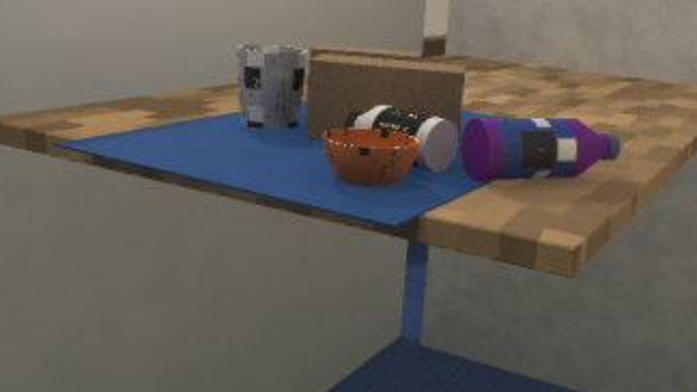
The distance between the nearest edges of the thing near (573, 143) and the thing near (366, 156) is 6.4 centimetres.
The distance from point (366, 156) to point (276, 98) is 29.7 centimetres.
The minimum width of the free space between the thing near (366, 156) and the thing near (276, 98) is 20.5 centimetres.
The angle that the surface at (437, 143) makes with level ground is 89°.
